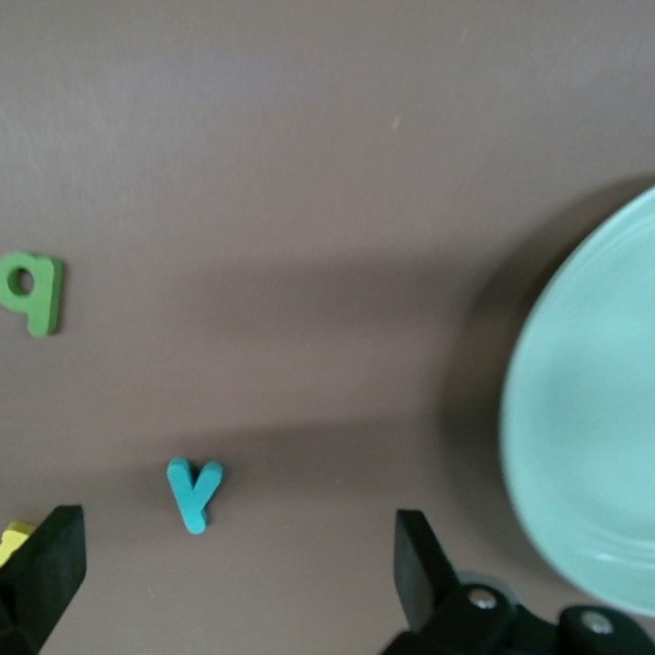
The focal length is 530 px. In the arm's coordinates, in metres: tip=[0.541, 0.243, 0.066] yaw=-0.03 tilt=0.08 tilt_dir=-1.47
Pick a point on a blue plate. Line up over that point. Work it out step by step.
Blue plate: pixel (607, 416)
Where the gripper would land: (251, 433)
Error right in the image ≈ 0.155 m
Error up in the image ≈ 0.007 m
Image right, in the arm's axes = (cos(yaw), sin(yaw)) = (cos(-0.03), sin(-0.03)) = (1.000, -0.030)
Image up, in the arm's axes = (-sin(yaw), cos(yaw)) = (0.030, 1.000)
Move = error right × image right + error up × image up = 0.155 × (1.000, -0.030) + 0.007 × (0.030, 1.000) = (0.155, 0.002) m
Target = tip + move = (0.541, 0.243) + (0.155, 0.002) = (0.696, 0.245) m
Length of the move = √(0.155² + 0.002²) = 0.155 m
Lined up to begin with (within 0.02 m)? 0.155 ≥ 0.02, so no
